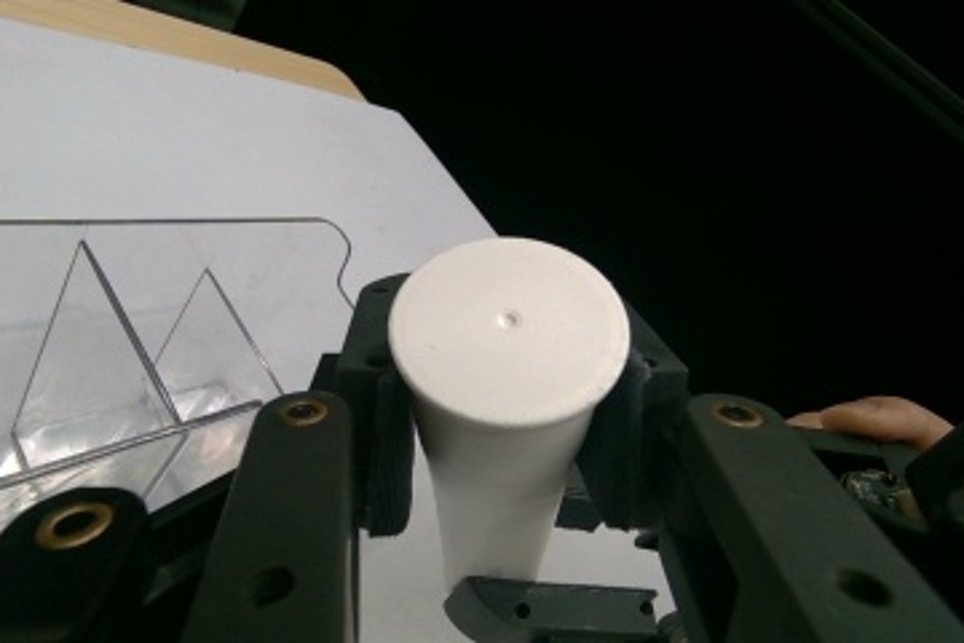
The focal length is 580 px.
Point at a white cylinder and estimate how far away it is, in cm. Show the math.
Pixel: (510, 322)
Opposite edges: (418, 430), (612, 385)
Size in the image = √((612 - 418)² + (430 - 385)²) = 199 px
True size ≈ 2.9 cm
Distance = focal length · true size / size in the image = 580 · 2.9 / 199 = 8.5 cm
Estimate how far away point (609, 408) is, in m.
0.09
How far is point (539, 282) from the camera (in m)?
0.09
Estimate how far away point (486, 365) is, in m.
0.08
